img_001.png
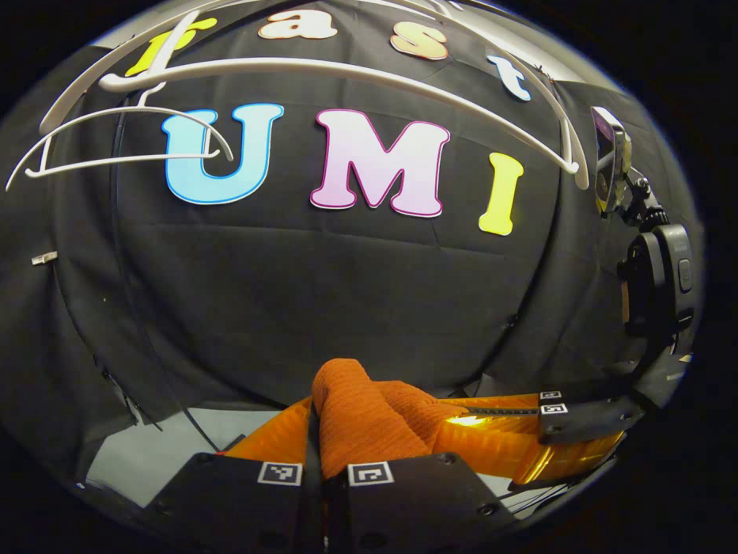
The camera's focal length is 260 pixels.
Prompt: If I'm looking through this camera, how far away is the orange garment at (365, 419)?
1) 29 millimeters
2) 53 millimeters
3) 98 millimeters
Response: 3)

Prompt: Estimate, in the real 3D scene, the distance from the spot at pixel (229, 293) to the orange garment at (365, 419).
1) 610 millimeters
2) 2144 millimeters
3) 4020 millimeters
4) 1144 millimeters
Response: 1)

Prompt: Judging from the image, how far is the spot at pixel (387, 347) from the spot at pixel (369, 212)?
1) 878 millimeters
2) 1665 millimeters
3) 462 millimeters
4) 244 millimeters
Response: 3)

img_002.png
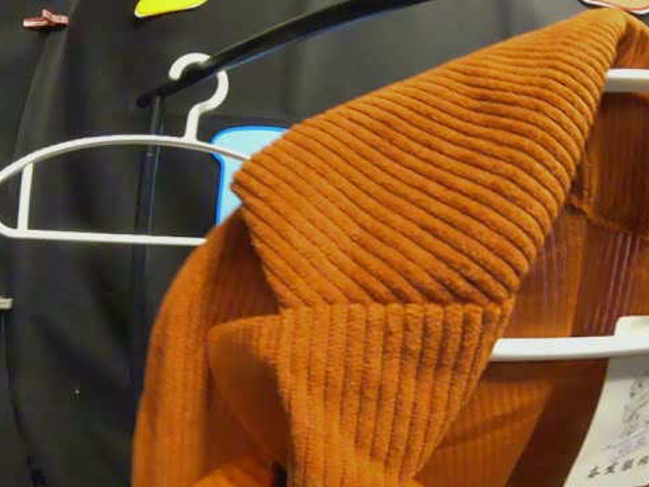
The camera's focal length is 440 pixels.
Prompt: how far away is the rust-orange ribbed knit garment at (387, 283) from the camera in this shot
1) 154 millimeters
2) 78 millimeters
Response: 2)

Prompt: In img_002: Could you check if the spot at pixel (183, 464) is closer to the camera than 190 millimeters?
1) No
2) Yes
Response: 2)

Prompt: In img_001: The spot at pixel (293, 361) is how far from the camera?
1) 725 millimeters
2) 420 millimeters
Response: 1)

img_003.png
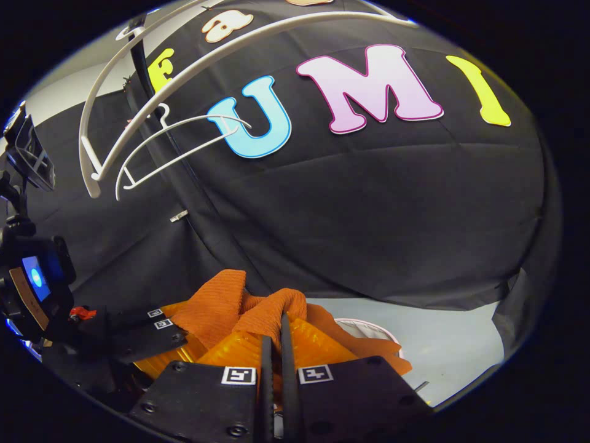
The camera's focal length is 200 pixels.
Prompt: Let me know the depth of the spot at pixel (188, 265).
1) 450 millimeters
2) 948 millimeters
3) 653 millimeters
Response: 2)

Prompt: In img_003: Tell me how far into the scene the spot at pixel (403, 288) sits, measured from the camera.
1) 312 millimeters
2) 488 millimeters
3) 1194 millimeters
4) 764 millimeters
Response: 4)

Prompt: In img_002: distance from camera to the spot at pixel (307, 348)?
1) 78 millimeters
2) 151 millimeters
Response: 1)

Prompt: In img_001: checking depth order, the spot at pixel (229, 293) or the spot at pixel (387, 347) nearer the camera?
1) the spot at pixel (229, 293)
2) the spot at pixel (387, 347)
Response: 1)

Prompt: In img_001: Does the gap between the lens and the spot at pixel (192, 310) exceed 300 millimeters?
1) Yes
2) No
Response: 1)

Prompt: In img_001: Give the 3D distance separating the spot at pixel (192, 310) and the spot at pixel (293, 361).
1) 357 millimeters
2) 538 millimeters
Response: 1)

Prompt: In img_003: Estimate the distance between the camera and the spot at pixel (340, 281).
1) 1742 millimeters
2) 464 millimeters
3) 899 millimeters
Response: 3)

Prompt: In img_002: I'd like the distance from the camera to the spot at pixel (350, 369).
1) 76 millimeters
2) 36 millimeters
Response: 1)

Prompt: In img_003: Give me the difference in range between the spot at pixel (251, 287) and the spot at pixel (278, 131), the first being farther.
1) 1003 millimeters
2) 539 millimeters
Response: 2)

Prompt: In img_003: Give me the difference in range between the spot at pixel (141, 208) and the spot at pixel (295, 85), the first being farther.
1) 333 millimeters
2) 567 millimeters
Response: 1)

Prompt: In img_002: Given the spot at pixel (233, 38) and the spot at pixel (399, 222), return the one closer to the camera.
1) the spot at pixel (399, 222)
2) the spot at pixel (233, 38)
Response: 1)

